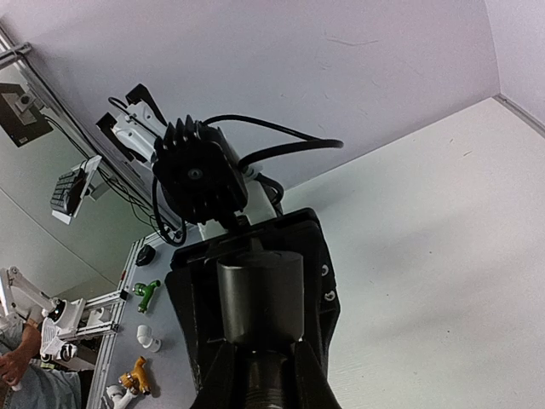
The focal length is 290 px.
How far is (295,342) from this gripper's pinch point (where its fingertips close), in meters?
0.011

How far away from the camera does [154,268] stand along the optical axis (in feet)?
2.816

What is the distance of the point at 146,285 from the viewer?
0.778 m

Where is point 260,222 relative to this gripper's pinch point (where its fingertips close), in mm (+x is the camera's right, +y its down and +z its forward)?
(-7, -38, 128)

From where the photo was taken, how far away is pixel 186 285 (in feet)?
0.553

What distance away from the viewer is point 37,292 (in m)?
0.782

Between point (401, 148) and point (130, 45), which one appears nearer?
point (130, 45)

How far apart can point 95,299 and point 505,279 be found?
1168 millimetres

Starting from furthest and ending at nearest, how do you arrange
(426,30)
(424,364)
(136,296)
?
1. (136,296)
2. (426,30)
3. (424,364)

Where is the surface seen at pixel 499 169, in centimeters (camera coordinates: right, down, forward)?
(47.4, -7.3, 46.4)

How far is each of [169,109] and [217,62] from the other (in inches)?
6.59

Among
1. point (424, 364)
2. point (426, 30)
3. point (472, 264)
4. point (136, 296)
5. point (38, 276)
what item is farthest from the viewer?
point (38, 276)

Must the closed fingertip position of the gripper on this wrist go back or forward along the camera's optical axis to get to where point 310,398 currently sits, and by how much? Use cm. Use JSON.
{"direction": "back", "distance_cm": 3.3}

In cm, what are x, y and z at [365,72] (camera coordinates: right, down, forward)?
(23.0, -30.7, 60.8)

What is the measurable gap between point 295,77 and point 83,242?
163.2 cm

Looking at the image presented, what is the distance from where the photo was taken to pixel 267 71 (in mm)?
610

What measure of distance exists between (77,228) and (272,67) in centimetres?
153.4

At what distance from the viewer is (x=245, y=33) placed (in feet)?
1.817

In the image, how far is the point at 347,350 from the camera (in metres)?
0.419

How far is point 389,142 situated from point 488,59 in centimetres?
37.8

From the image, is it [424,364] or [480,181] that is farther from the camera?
[480,181]

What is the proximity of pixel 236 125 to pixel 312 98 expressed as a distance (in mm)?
194

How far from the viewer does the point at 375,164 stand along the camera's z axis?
0.677m

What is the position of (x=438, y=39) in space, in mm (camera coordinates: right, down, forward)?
(412, -395, 540)

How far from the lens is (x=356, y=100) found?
0.652 metres

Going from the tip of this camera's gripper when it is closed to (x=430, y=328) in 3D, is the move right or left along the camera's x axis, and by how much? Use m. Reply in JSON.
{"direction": "right", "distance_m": 0.245}

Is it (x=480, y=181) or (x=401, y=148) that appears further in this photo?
(x=401, y=148)
